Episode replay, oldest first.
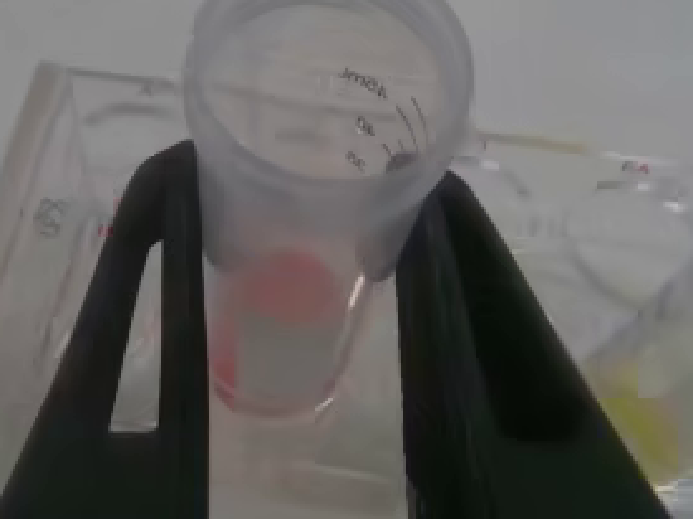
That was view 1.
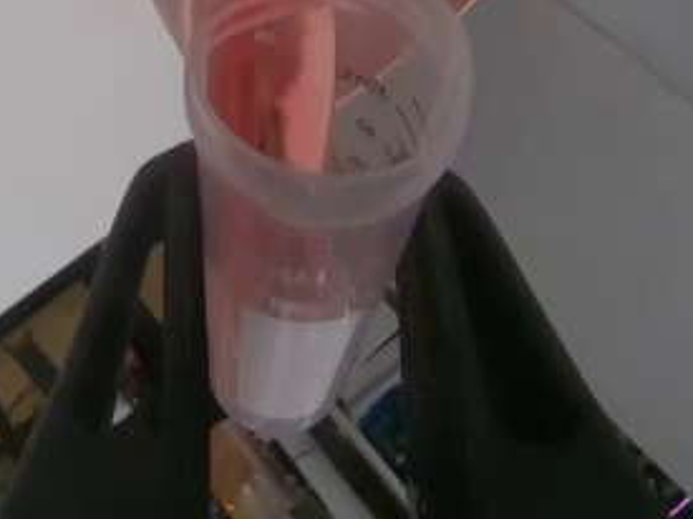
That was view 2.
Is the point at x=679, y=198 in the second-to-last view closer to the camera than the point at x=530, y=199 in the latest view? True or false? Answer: True
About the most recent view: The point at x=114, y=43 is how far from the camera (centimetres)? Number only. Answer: 28.6
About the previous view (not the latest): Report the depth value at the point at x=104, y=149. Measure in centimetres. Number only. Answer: 24.7
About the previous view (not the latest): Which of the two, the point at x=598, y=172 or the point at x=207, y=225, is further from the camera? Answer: point at x=598, y=172
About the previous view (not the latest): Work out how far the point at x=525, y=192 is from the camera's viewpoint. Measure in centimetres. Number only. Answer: 26.4
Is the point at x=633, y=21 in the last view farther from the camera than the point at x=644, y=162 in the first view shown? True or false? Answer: True
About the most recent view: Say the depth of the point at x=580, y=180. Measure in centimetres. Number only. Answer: 51.9
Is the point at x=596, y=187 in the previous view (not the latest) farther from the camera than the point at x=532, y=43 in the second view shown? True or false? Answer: False
